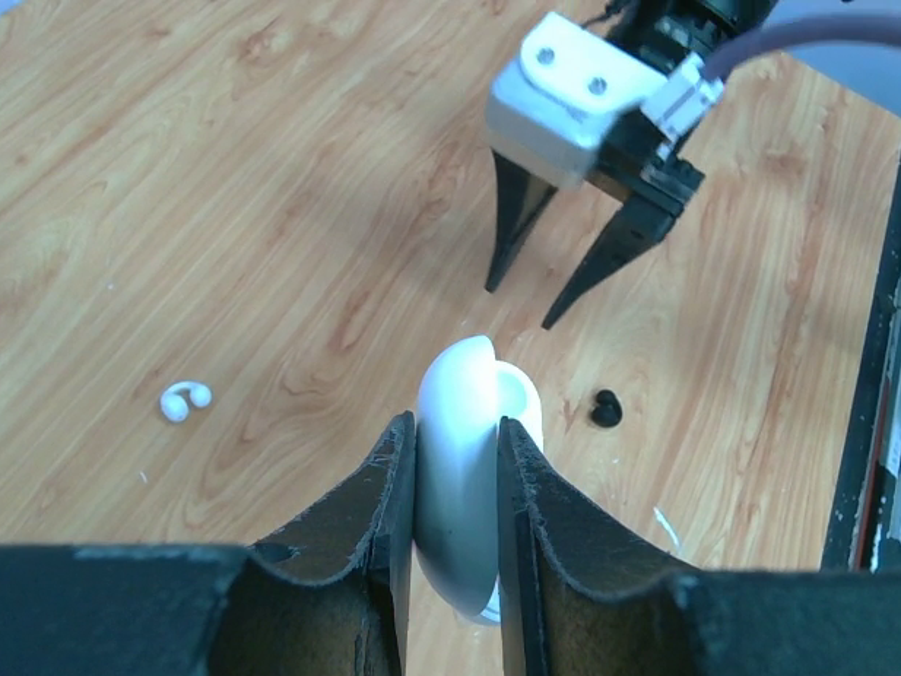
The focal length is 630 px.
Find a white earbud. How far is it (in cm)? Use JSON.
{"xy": [173, 402], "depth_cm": 36.5}
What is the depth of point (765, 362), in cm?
49.4
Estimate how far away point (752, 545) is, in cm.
42.8
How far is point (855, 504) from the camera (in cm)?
46.6
